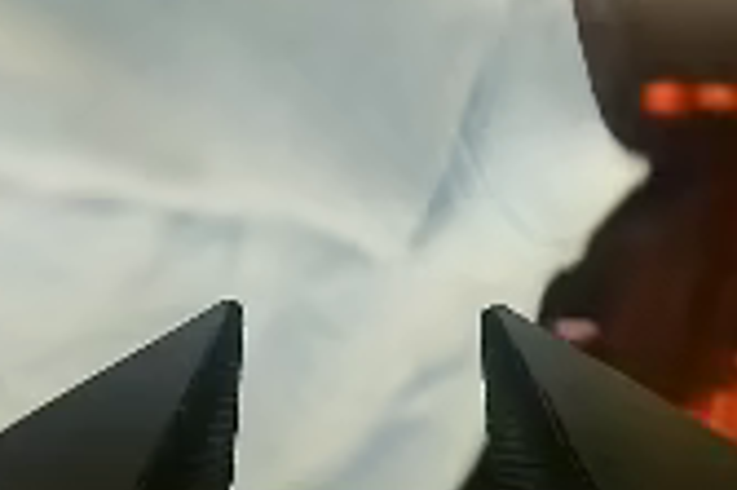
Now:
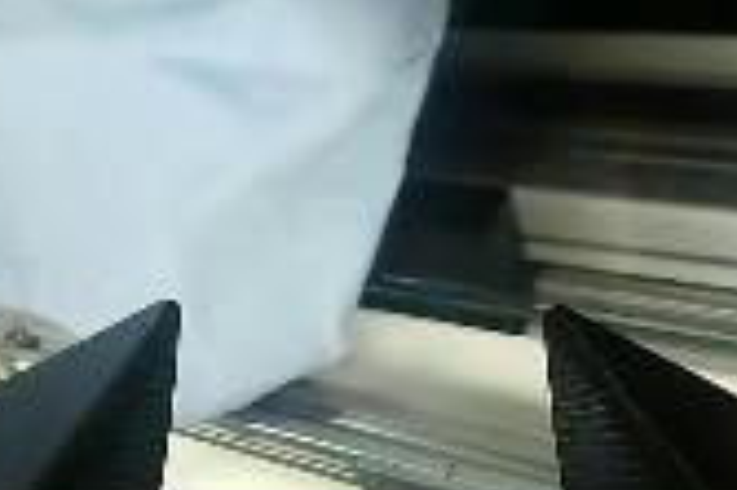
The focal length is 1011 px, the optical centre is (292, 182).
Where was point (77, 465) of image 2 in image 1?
on the gripper
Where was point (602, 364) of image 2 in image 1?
on the gripper
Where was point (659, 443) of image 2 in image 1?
on the gripper
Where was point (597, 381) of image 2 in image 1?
on the gripper
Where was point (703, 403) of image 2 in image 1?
on the gripper
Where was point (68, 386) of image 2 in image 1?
on the gripper
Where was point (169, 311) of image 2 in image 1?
on the gripper
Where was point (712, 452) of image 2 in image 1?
on the gripper
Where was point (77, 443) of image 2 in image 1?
on the gripper
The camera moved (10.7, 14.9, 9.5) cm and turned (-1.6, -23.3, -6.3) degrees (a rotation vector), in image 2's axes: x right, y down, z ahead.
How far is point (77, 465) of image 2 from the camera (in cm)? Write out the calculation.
Match in image 1: it moves with the camera, so can't triangulate
Estimated depth: about 12.0 cm
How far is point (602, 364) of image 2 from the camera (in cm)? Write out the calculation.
Match in image 1: it moves with the camera, so can't triangulate
Estimated depth: about 13.8 cm
